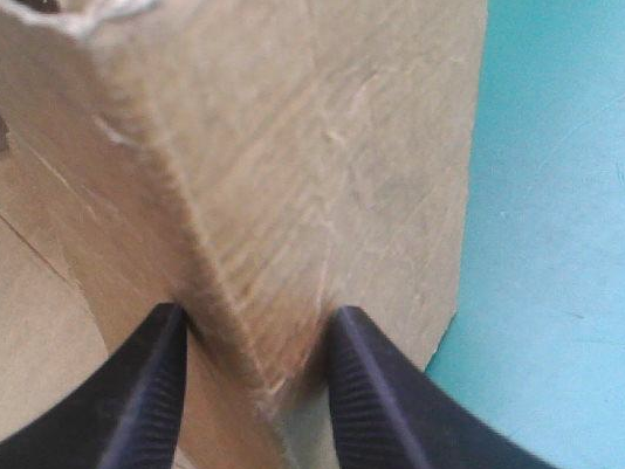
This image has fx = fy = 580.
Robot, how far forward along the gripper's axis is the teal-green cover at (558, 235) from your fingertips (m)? Estimated 0.10 metres.
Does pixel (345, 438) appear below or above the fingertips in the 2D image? In the 2D image, pixel (345, 438) is below the fingertips.
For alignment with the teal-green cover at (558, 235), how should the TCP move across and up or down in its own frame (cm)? It's 12 centimetres right and 2 centimetres down in the gripper's frame.
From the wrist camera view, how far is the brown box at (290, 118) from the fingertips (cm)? It's 6 centimetres.
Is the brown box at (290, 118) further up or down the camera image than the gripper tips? In the camera image, the brown box at (290, 118) appears further up.
